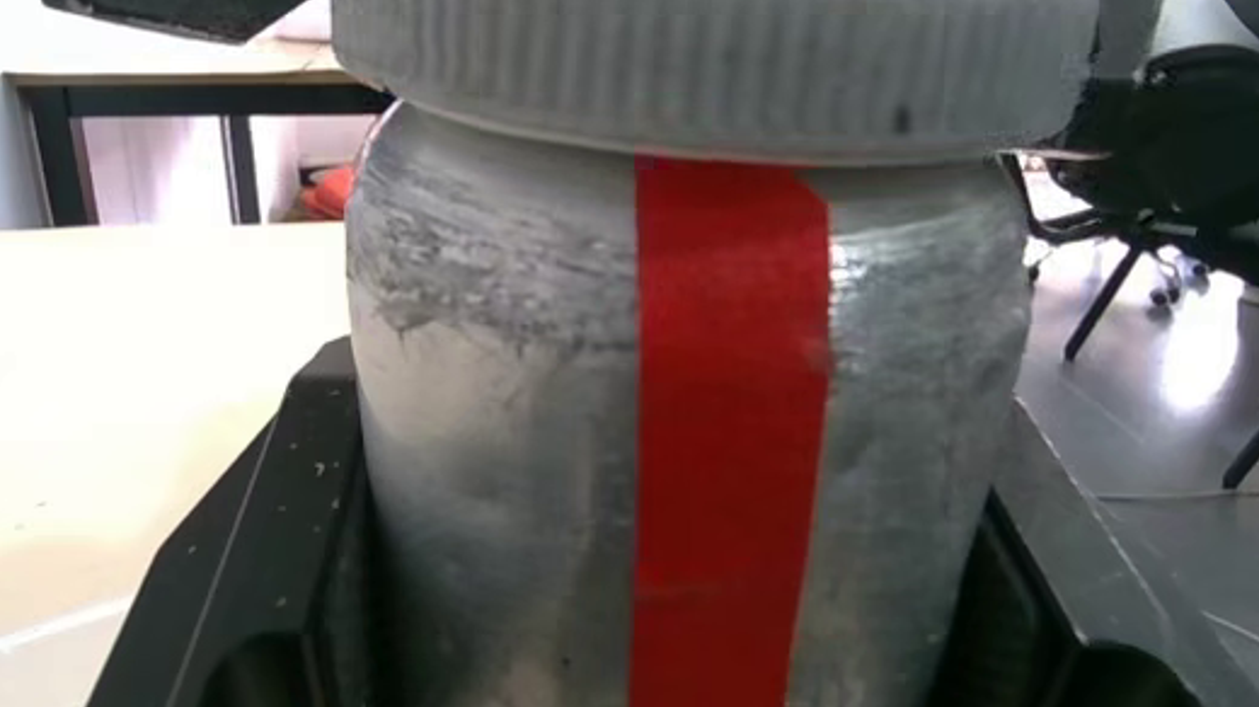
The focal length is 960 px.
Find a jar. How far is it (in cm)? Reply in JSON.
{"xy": [676, 507], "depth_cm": 5.7}
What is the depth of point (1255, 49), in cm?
25.9
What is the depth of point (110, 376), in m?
0.433
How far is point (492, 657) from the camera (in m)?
0.063
